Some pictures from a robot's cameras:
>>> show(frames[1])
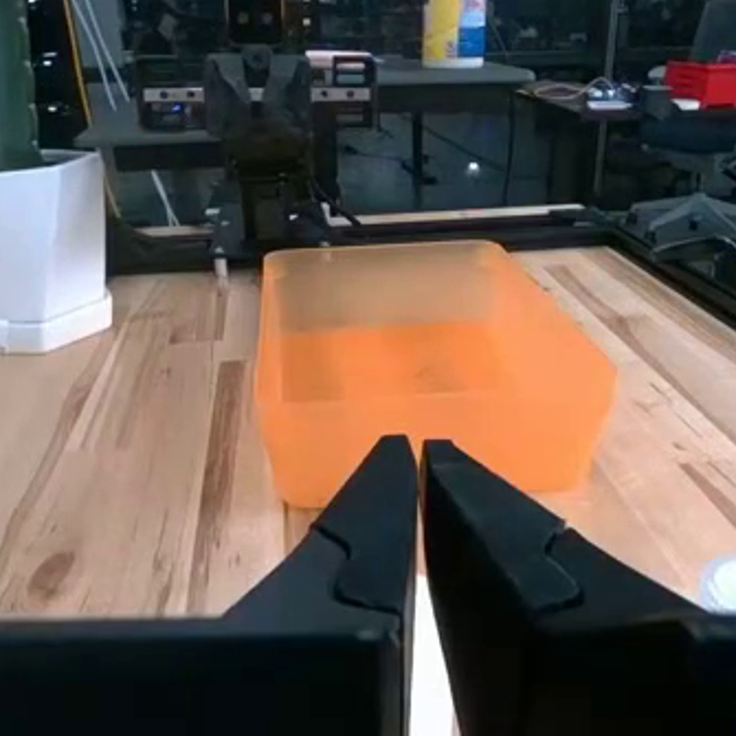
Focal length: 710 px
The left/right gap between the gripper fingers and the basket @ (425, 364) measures 4.1 cm to the right.
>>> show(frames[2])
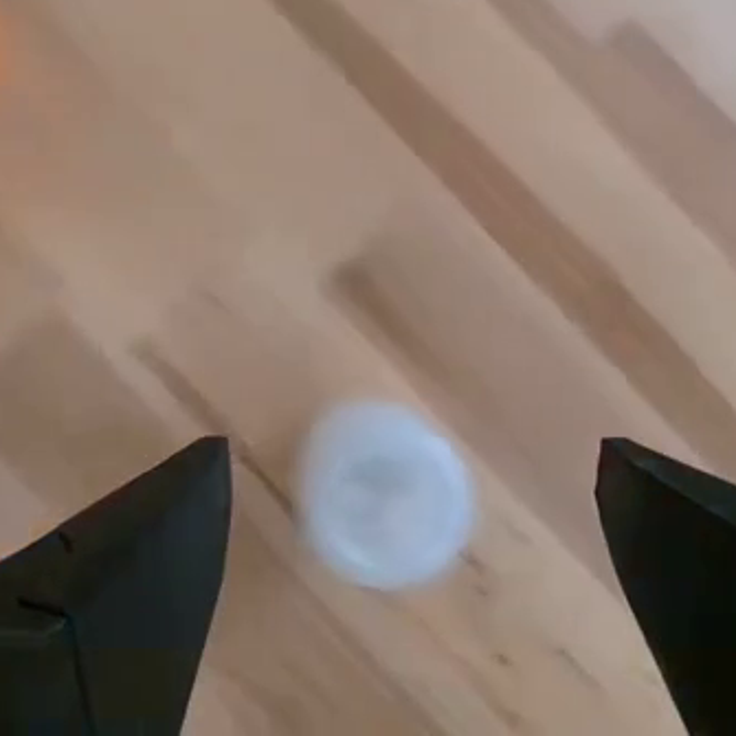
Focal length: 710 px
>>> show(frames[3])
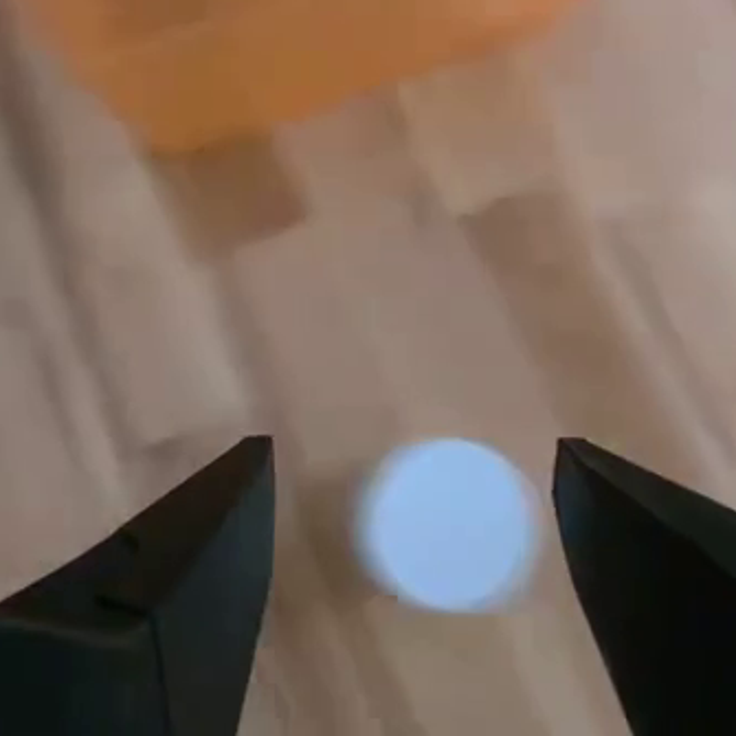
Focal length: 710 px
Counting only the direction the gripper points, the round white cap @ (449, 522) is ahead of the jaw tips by 3.3 cm.
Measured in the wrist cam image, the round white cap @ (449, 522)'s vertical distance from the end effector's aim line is 3.3 cm down.
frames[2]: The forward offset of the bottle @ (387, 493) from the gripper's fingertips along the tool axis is 1.5 cm.
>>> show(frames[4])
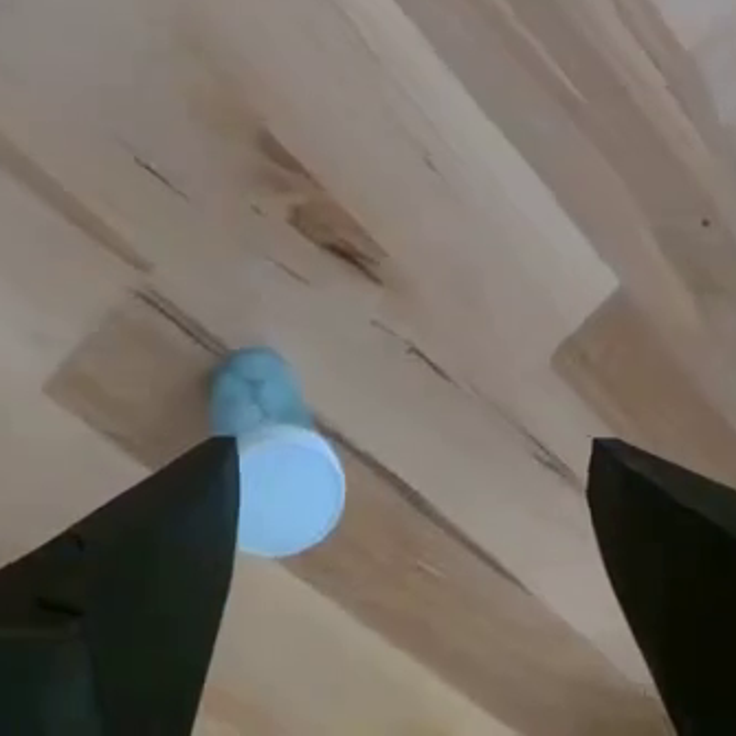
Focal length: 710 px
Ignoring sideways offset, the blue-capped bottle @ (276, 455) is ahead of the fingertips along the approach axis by 2.5 cm.
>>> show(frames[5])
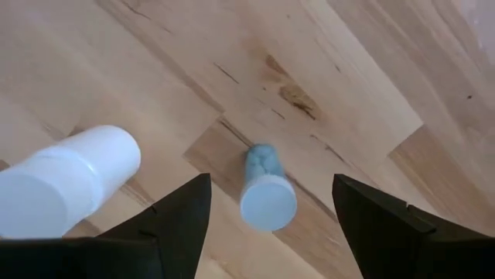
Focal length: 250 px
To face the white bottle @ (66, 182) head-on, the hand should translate 9.0 cm to the left and 0.1 cm up.
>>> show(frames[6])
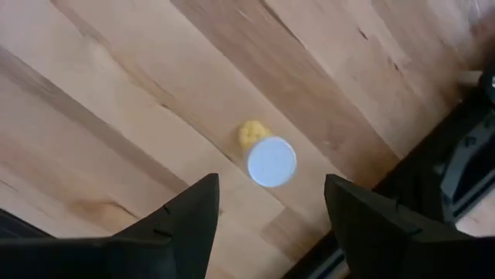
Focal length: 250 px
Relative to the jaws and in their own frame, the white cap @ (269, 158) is 0.1 cm to the left, 0.1 cm up and 2.3 cm forward.
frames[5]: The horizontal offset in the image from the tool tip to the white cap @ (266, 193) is 0.3 cm to the left.
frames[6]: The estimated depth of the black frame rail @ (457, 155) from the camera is 18.9 cm.
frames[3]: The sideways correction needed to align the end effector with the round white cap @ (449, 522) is 1.0 cm to the right.
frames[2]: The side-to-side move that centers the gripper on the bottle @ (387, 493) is 0.4 cm to the left.
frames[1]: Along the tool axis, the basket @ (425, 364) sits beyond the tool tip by 39.4 cm.
